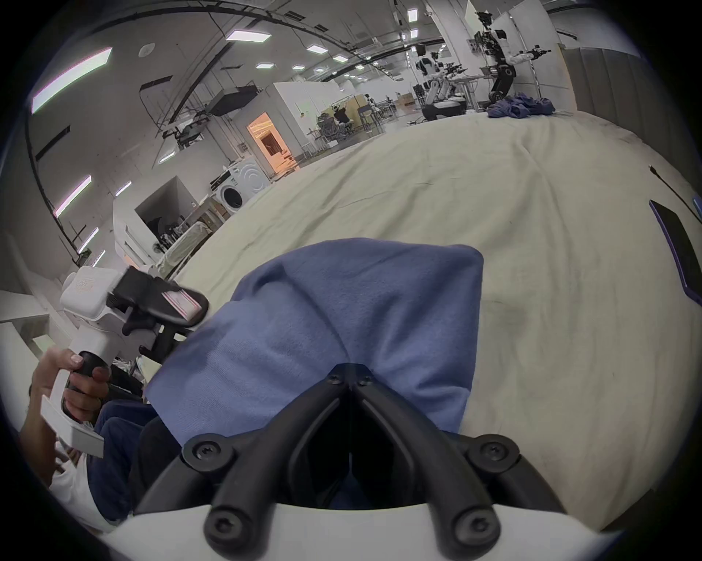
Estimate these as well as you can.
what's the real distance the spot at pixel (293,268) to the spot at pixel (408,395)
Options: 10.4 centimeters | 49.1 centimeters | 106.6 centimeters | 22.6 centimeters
10.4 centimeters
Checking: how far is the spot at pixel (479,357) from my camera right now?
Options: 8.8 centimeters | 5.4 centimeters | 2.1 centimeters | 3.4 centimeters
8.8 centimeters
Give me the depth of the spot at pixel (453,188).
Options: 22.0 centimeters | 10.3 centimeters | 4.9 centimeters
22.0 centimeters
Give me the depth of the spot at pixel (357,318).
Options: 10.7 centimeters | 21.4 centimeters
10.7 centimeters
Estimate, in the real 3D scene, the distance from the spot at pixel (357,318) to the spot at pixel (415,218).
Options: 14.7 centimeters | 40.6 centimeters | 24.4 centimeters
14.7 centimeters
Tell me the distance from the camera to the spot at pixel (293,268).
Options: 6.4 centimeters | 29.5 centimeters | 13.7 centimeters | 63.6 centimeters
13.7 centimeters
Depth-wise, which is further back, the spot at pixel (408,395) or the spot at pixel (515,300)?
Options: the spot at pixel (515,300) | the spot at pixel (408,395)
the spot at pixel (515,300)
